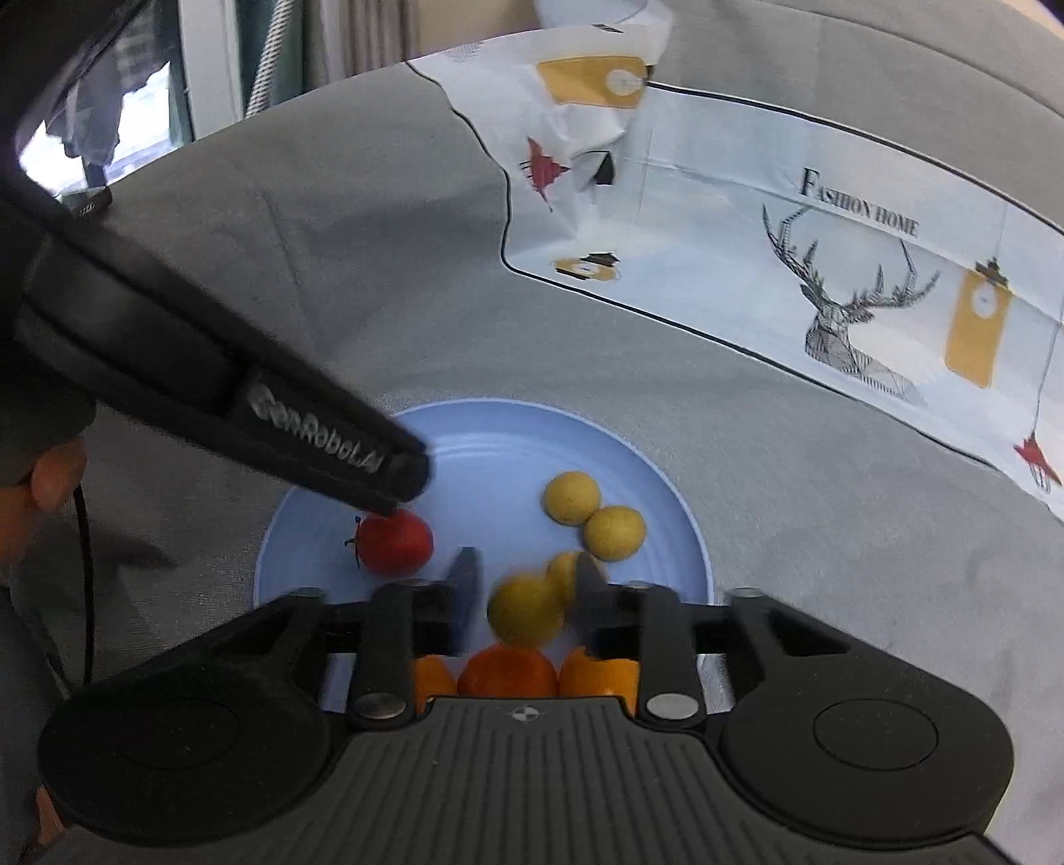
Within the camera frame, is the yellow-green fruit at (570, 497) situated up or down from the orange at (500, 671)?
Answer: up
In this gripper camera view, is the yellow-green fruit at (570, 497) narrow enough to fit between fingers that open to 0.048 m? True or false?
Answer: true
